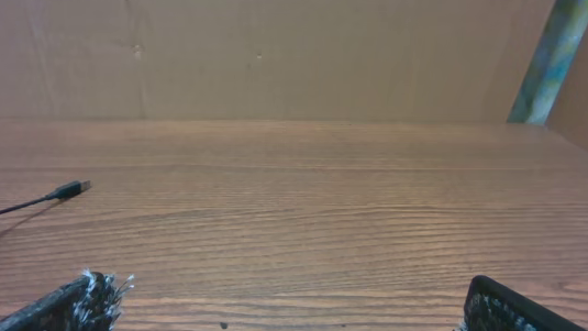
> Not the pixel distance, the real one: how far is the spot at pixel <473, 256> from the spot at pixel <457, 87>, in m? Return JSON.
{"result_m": 0.38}
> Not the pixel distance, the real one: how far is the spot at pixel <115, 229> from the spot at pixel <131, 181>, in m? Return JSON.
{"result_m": 0.09}
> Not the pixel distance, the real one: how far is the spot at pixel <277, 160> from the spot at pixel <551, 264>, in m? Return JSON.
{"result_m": 0.34}
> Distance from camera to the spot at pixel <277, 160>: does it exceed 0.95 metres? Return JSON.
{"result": false}
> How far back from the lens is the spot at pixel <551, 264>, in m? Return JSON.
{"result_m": 0.36}
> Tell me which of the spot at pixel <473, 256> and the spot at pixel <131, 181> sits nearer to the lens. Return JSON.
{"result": "spot at pixel <473, 256>"}
